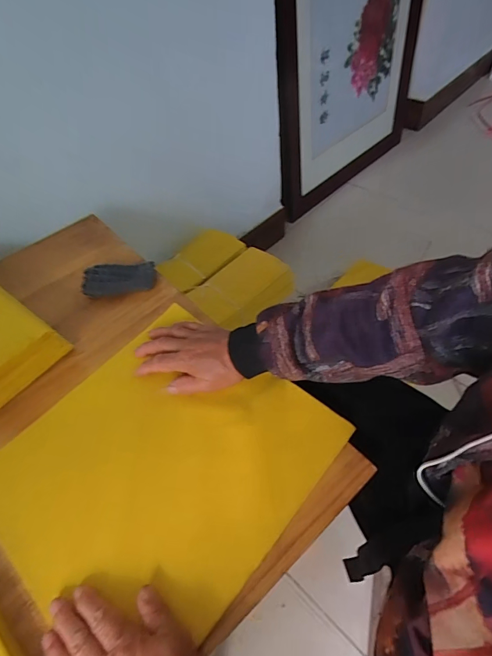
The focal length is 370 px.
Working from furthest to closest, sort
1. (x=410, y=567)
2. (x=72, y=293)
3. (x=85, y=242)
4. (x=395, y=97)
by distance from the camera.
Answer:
1. (x=395, y=97)
2. (x=85, y=242)
3. (x=72, y=293)
4. (x=410, y=567)

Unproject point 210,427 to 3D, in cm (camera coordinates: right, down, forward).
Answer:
(-4.0, 11.2, 41.6)

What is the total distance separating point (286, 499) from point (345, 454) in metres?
0.077

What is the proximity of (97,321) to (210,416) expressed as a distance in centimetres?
23.9

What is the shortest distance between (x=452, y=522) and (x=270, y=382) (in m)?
0.230

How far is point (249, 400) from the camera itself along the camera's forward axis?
0.431 metres

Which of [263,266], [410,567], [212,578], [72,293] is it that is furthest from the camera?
[263,266]

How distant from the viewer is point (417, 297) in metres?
0.317

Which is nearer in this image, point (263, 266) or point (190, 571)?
point (190, 571)

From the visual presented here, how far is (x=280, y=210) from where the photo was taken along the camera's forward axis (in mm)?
1261

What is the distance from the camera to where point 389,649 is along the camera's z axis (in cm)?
27.5

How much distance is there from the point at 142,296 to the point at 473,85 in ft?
6.991

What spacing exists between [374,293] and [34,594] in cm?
42.1

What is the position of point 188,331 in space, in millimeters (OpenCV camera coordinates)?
(-75, 4, 481)

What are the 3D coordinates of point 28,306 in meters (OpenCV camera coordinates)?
(-0.334, -0.034, 0.570)

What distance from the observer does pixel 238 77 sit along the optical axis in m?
0.819

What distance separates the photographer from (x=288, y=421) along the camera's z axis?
41.1cm

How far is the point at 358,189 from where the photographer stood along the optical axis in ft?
5.004

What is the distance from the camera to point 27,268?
62.0 centimetres

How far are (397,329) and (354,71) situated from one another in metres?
1.288

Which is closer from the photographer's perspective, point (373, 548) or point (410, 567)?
point (410, 567)

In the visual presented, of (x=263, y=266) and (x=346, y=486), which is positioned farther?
(x=263, y=266)

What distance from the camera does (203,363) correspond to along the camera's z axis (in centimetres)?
43.2
